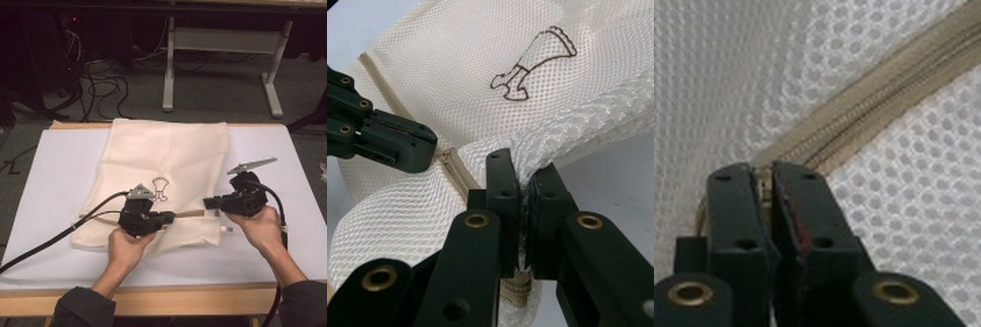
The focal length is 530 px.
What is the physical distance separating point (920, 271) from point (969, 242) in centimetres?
1.3

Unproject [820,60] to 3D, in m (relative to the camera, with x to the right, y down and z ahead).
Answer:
(0.000, -0.020, 0.105)

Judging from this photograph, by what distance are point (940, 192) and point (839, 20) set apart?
4.1 cm

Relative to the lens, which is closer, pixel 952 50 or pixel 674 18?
pixel 952 50

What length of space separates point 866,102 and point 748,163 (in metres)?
0.026

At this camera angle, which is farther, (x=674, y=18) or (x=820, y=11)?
(x=674, y=18)

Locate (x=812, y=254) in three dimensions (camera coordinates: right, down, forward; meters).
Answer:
(-0.001, 0.013, 0.076)

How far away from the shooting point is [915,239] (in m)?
0.112

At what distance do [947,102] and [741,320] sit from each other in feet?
0.221

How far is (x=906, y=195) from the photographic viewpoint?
114 millimetres

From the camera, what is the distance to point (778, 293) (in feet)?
0.289

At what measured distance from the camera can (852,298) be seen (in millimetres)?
73

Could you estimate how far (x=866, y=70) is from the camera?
0.106 meters

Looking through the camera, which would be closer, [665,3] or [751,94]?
[751,94]

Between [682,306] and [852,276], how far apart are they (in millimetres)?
24

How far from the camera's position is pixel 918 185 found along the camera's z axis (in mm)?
116

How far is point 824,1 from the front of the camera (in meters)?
0.106

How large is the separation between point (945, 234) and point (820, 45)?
0.045 meters

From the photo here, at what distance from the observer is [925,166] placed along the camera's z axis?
11.8 cm

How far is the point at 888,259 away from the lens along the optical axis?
0.108 m

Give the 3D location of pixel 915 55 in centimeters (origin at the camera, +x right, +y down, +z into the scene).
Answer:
(1.8, -2.1, 11.1)
